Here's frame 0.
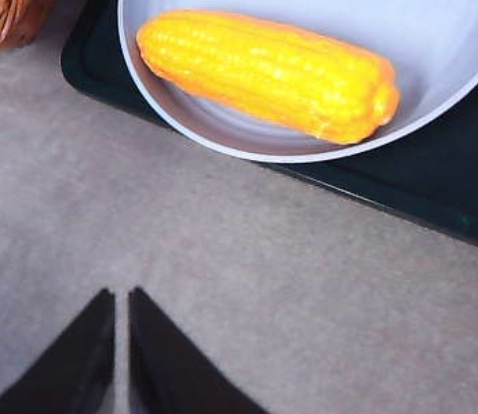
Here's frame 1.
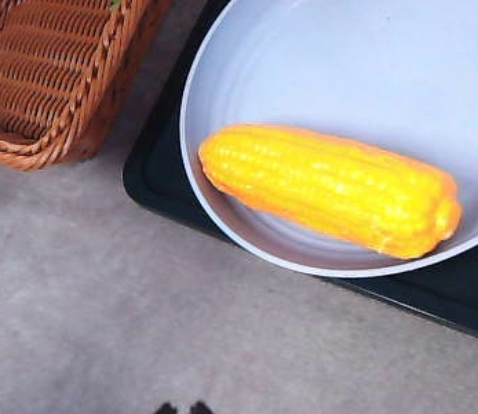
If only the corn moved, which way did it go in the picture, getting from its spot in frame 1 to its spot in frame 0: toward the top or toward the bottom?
toward the top
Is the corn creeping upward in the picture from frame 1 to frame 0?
yes
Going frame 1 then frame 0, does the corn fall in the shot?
no
